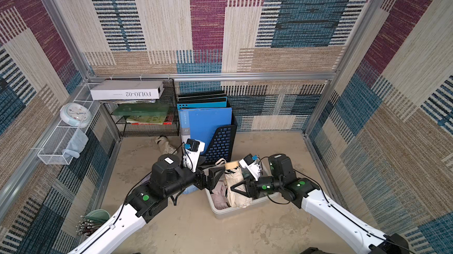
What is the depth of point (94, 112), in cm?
85.1
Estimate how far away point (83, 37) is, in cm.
82.1
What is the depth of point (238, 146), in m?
1.19
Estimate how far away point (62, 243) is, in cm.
78.2
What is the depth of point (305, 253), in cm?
67.8
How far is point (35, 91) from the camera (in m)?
0.67
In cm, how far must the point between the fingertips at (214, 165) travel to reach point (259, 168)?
16.1
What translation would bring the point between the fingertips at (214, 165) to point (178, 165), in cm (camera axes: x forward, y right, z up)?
-17.1, -9.9, 1.2
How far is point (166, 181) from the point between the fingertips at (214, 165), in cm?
20.6
